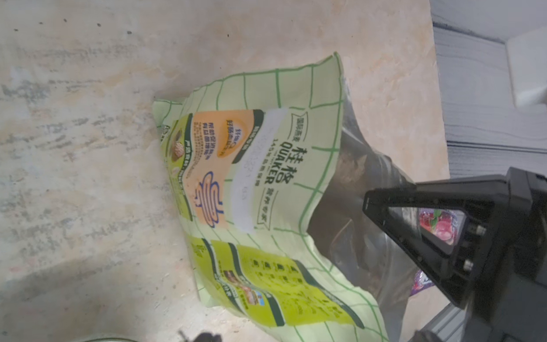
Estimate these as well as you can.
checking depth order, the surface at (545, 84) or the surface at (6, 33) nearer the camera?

the surface at (545, 84)

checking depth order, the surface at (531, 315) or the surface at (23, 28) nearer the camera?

the surface at (531, 315)

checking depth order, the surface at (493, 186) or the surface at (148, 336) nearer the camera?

the surface at (493, 186)

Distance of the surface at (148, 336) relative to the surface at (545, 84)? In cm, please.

35.2 centimeters

